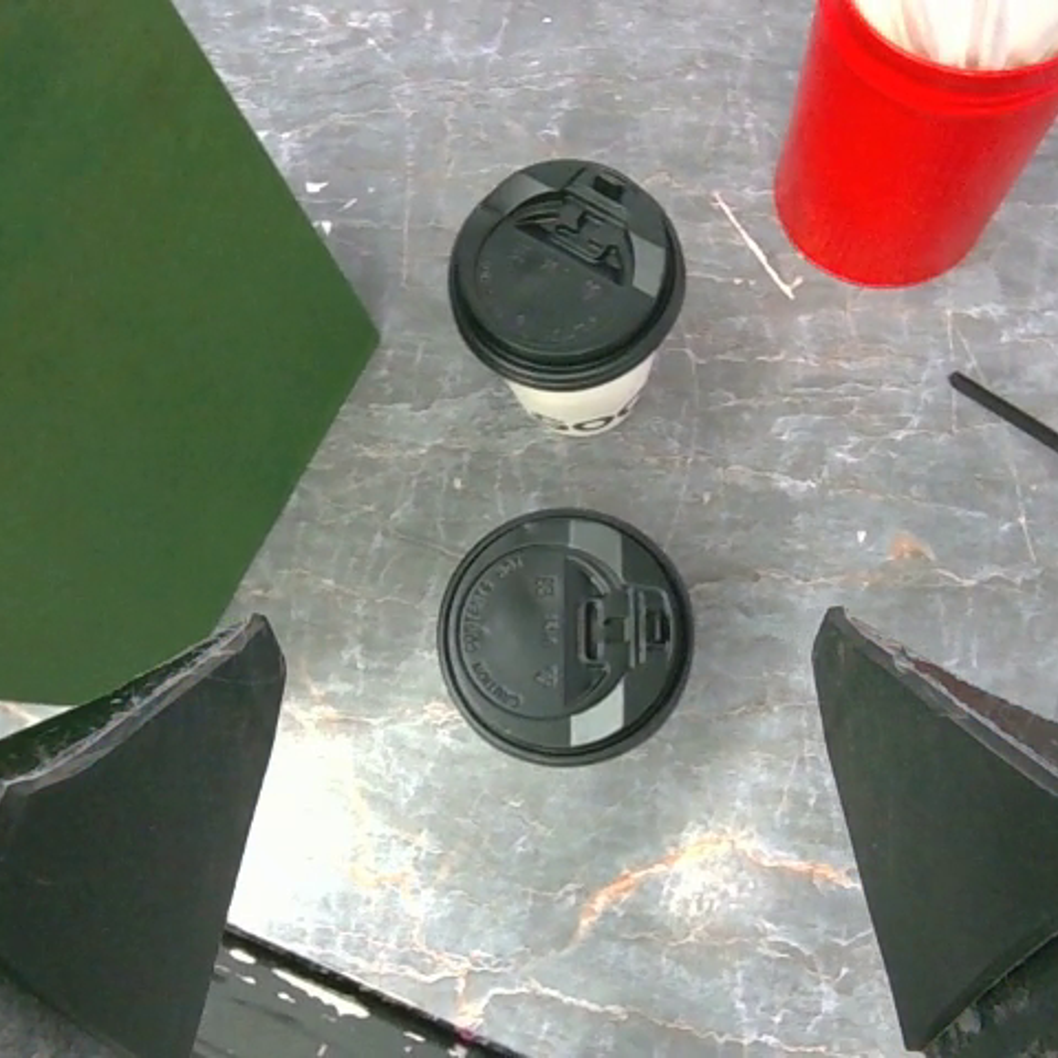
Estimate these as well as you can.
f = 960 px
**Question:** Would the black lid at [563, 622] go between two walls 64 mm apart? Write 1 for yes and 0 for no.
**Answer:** 0

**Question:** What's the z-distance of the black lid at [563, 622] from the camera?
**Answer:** 323 mm

